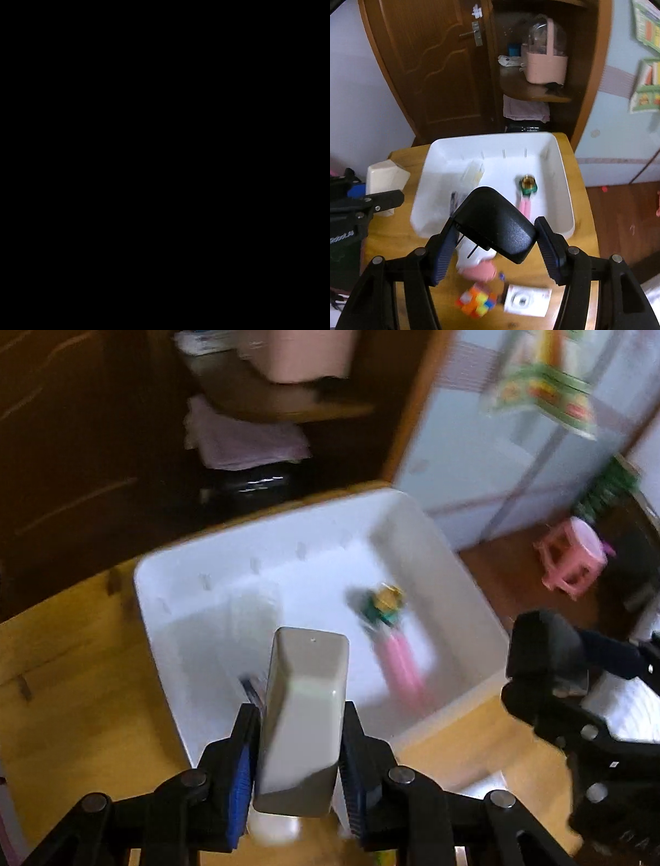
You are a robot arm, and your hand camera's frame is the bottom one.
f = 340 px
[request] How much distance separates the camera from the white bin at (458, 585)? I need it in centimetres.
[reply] About 35.4 cm from the camera.
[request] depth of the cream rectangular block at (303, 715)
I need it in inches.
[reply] That's 3.4 in.
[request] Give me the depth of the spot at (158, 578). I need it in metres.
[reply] 0.298 m or so.
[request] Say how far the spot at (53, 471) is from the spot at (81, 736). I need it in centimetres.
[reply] I'd say 101.4 cm.
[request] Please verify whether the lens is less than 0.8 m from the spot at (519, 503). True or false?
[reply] false
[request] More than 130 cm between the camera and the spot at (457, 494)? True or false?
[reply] false
